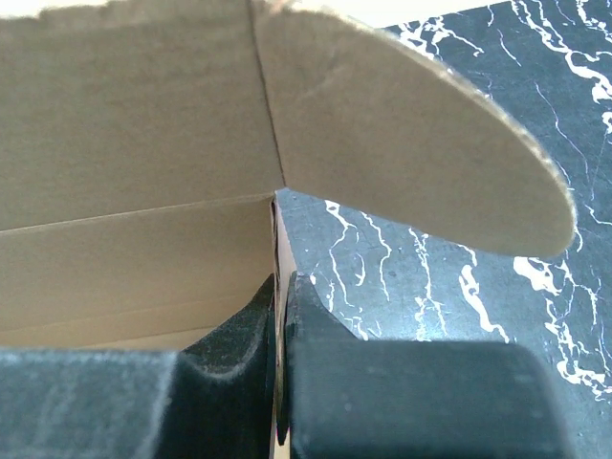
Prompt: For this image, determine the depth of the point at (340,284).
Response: The point at (340,284) sits about 32.8 centimeters away.

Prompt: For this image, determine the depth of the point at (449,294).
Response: The point at (449,294) sits about 31.8 centimeters away.

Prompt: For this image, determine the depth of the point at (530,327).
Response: The point at (530,327) sits about 30.4 centimeters away.

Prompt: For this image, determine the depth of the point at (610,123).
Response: The point at (610,123) sits about 37.2 centimeters away.

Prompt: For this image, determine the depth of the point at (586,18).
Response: The point at (586,18) sits about 42.8 centimeters away.

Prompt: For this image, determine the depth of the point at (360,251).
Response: The point at (360,251) sits about 33.8 centimeters away.

